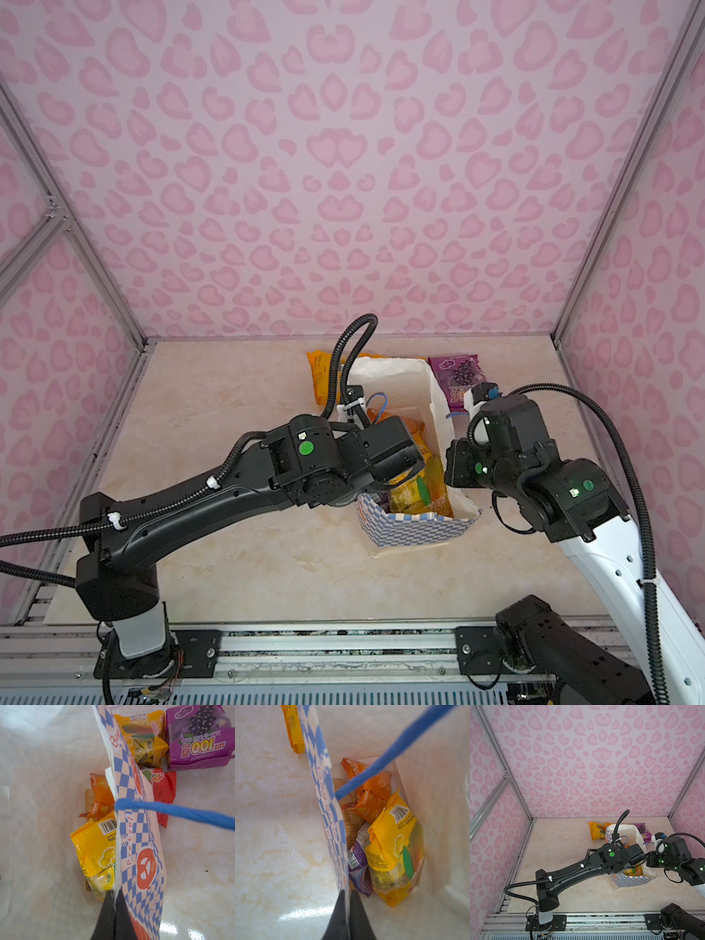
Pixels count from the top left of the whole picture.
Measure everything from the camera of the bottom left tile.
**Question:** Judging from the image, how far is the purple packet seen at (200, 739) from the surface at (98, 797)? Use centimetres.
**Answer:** Straight line: 25.3 centimeters.

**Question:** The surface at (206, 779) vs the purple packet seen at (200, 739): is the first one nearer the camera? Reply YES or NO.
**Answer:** NO

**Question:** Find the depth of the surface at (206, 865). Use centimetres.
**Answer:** Approximately 29.8 centimeters.

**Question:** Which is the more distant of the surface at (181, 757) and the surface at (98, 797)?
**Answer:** It would be the surface at (181, 757).

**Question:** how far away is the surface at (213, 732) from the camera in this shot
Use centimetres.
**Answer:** The depth is 28.6 centimeters.

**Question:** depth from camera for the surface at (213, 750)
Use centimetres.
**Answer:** Around 28.5 centimeters.

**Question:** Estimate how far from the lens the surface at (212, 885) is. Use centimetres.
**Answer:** 28.7 centimeters or so.

